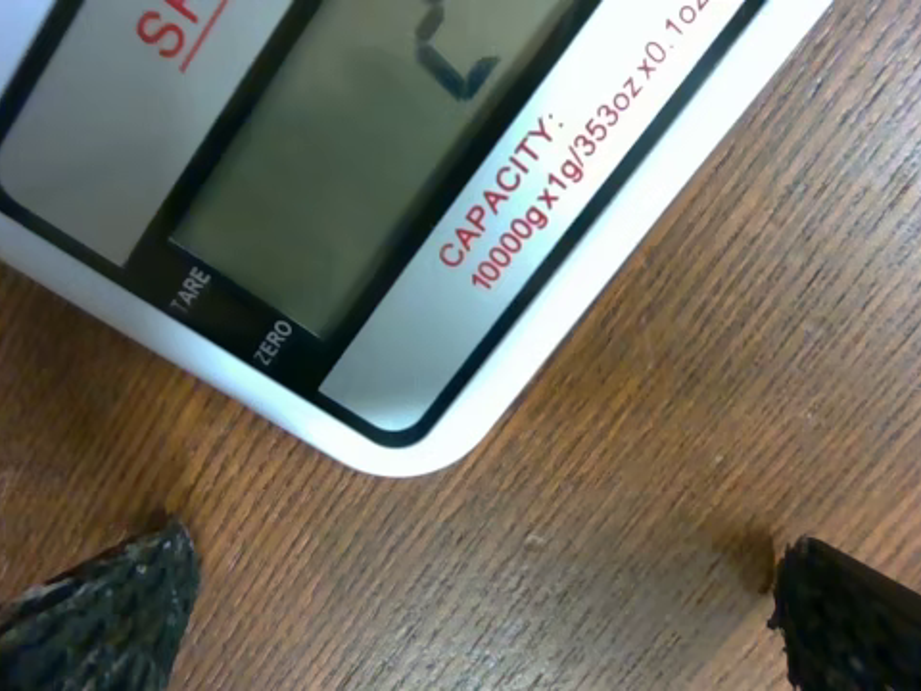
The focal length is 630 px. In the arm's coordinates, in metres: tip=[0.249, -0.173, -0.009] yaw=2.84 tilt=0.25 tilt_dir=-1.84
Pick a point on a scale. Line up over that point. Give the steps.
Scale: pixel (340, 189)
Where the gripper would land: (493, 552)
Offset right in the image: about -0.016 m
Offset up in the image: about 0.056 m
Image right, in the arm's axes = (cos(yaw), sin(yaw)) = (cos(2.84), sin(2.84)) = (-0.955, 0.297)
Image up, in the arm's axes = (-sin(yaw), cos(yaw)) = (-0.297, -0.955)
Move = offset right * image right + offset up * image up = -0.016 * (-0.955, 0.297) + 0.056 * (-0.297, -0.955) = (-0.001, -0.058) m
Goal = tip + move = (0.249, -0.173) + (-0.001, -0.058) = (0.248, -0.231) m
Length of the move = sqrt((-0.001)^2 + (-0.058)^2) = 0.058 m
Lined up before moving (within 0.02 m)? 0.058 >= 0.02, so no
